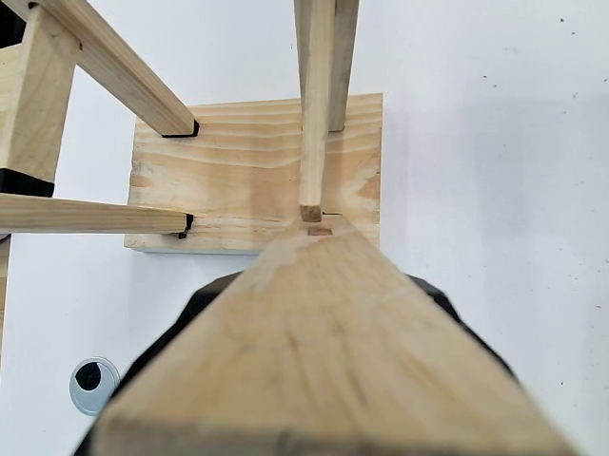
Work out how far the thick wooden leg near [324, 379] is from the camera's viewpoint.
The thick wooden leg near [324, 379] sits about 43 millimeters away.
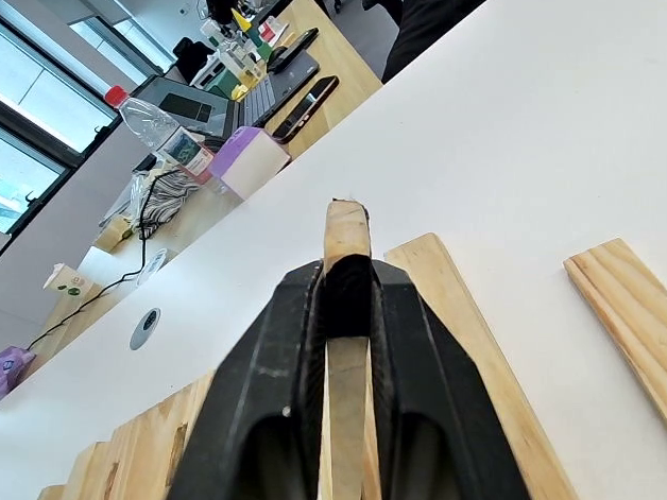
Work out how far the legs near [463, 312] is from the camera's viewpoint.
The legs near [463, 312] sits about 152 millimeters away.
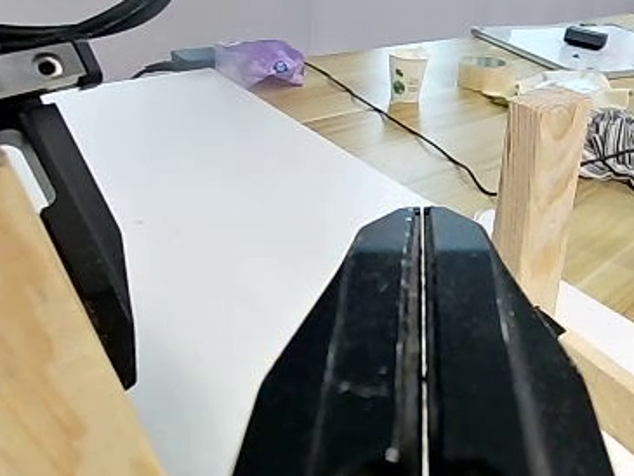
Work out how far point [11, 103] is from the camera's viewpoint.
Point [11, 103] sits about 133 millimeters away.
